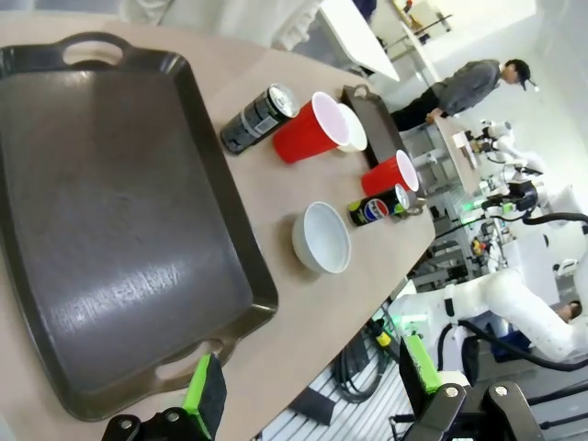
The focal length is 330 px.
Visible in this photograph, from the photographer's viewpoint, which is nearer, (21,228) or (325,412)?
(21,228)

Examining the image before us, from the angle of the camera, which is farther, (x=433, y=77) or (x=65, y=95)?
(x=433, y=77)

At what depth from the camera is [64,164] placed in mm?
274

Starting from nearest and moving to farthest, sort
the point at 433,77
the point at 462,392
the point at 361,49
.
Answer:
the point at 462,392
the point at 361,49
the point at 433,77

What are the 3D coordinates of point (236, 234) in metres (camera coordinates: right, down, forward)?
(-0.065, 0.009, 0.429)

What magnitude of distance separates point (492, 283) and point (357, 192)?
518mm

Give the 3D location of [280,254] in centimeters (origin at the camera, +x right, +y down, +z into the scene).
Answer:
(-0.9, 4.1, 50.5)

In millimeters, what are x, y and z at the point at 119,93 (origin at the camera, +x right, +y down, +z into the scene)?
(-203, -164, 349)

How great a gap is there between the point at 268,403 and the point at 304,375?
8.4 centimetres

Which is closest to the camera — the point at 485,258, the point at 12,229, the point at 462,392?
the point at 462,392

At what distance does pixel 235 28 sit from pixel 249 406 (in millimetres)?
653

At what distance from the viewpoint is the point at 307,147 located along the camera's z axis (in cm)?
54.4

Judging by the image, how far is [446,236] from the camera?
2.76m

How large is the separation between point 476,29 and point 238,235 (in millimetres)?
4123

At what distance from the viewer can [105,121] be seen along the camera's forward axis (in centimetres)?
32.3

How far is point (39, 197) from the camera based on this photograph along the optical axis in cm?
24.7

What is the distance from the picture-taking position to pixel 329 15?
1156 mm

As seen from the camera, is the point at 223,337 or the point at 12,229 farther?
the point at 223,337

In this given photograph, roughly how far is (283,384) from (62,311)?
1.024ft

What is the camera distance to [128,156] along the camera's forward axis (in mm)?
341

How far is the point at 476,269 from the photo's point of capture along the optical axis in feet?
8.28

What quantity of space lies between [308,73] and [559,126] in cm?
411.1

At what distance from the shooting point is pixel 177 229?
1.229 ft
